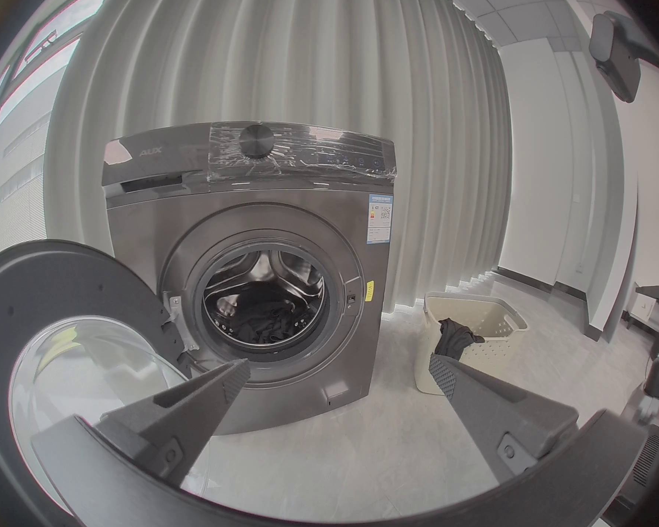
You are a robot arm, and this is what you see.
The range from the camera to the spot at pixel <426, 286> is 130 centimeters.
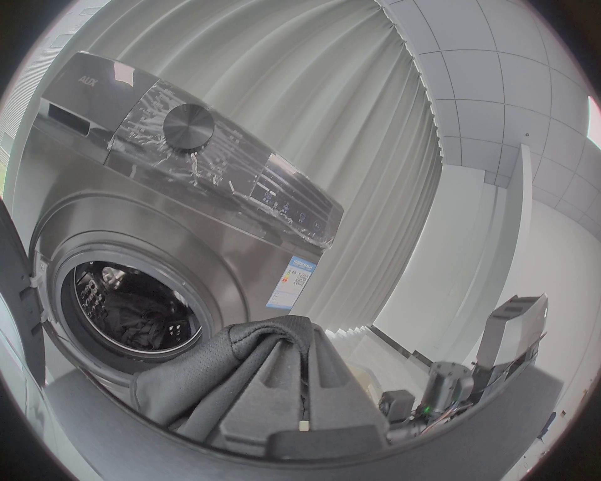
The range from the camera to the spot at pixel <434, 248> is 189 centimeters.
